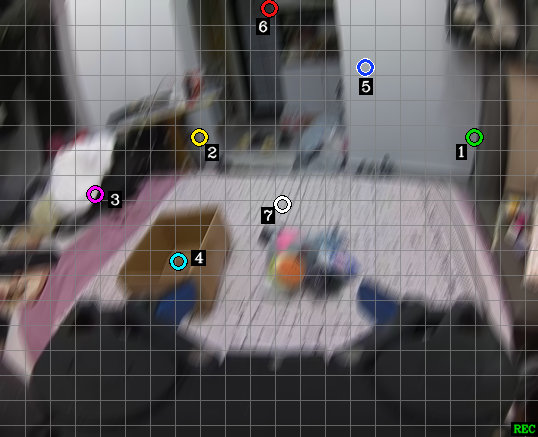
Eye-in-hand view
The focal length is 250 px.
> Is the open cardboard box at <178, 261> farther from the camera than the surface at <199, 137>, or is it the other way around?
the surface at <199, 137>
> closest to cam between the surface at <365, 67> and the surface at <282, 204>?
the surface at <282, 204>
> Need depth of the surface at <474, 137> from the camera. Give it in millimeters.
1181 millimetres
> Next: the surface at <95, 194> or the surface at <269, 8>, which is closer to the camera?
the surface at <95, 194>
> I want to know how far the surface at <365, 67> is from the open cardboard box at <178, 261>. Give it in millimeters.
1429 millimetres
